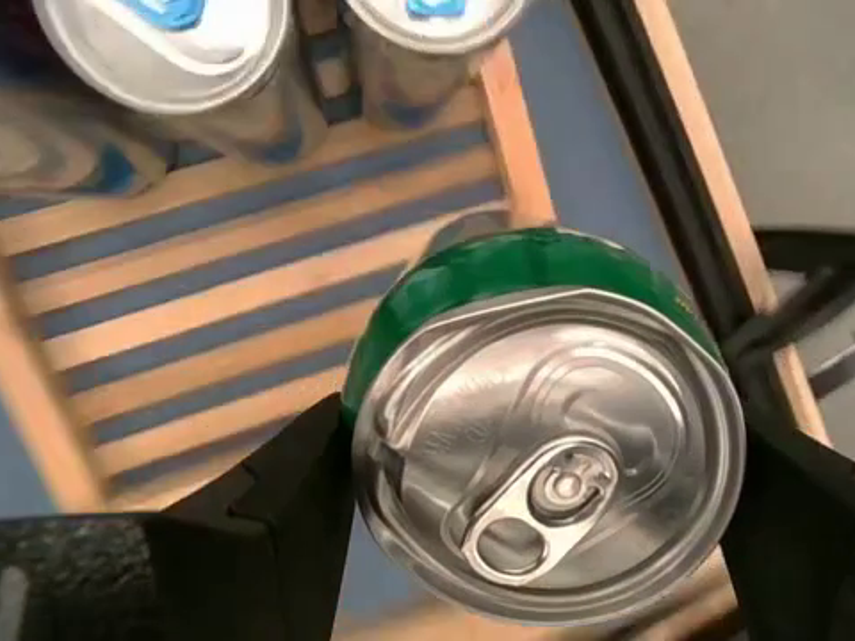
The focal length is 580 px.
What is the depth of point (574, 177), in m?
0.279
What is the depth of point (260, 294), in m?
0.261
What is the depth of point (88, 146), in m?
0.164
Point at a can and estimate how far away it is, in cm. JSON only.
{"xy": [542, 408], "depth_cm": 7.6}
